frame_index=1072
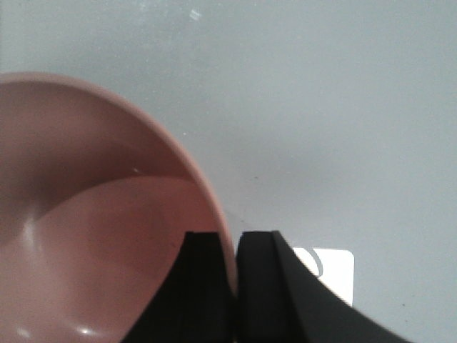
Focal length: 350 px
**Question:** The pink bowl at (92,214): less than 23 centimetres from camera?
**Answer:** Yes.

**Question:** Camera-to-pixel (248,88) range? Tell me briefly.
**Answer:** Looks like 20.4 centimetres.

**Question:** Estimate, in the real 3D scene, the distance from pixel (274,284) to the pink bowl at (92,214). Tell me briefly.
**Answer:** Roughly 11.2 centimetres in a straight line.

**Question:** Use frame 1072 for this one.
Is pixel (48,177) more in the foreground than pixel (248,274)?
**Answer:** No.

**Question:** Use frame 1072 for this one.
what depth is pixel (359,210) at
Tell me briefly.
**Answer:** 20.1 centimetres.

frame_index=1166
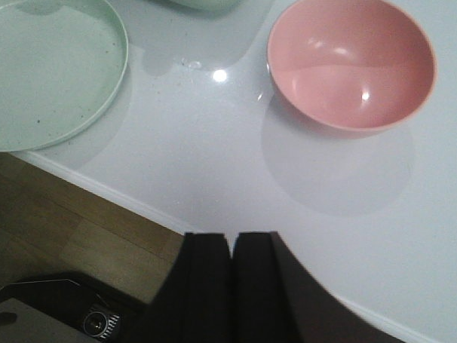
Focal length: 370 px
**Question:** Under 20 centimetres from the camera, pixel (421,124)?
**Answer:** No.

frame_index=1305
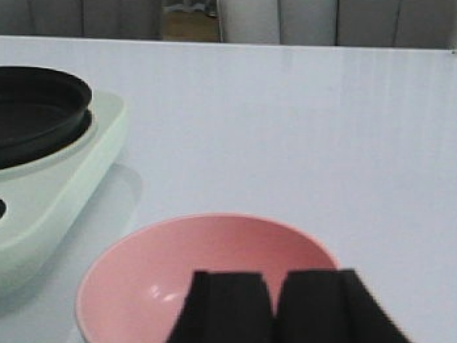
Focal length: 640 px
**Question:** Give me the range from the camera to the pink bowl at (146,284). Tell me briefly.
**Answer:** 37.9 centimetres from the camera.

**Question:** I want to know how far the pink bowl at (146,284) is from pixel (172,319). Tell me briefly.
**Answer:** roughly 2.6 centimetres

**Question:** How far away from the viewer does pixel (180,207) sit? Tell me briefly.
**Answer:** Depth: 51.6 centimetres.

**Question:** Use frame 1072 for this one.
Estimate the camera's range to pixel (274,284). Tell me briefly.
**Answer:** Somewhere near 8.6 centimetres.

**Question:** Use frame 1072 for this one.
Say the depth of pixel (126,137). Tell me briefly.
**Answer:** 15.7 centimetres from the camera.

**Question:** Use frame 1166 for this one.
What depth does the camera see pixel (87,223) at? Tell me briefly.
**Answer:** Roughly 107.8 centimetres from the viewpoint.

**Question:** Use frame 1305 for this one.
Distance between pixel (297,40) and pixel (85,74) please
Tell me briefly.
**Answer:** Best guess: 62.1 centimetres.

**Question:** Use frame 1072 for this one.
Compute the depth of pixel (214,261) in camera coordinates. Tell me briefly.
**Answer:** Around 9.1 centimetres.

